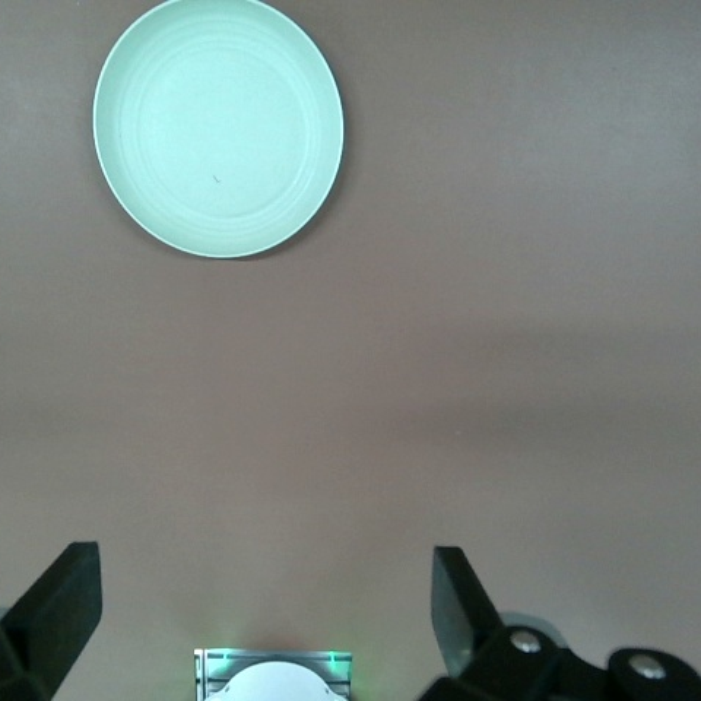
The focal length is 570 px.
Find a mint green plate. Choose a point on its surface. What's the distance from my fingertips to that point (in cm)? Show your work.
Where the fingertips would meet: pixel (271, 558), depth: about 16.4 cm
Mint green plate: pixel (218, 127), depth: about 52.9 cm
Forward = object depth - fingertip depth = 52.9 - 16.4 = 36.5 cm
Right of the fingertips: about -7.4 cm
Down from the fingertips: about -27.1 cm
Total distance = sqrt(forward^2 + right^2 + down^2) = sqrt(36.5^2 + (-7.4)^2 + (-27.1)^2) = 46.1 cm
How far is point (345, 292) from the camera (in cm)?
57.3
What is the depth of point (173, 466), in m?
0.625
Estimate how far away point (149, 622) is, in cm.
68.2
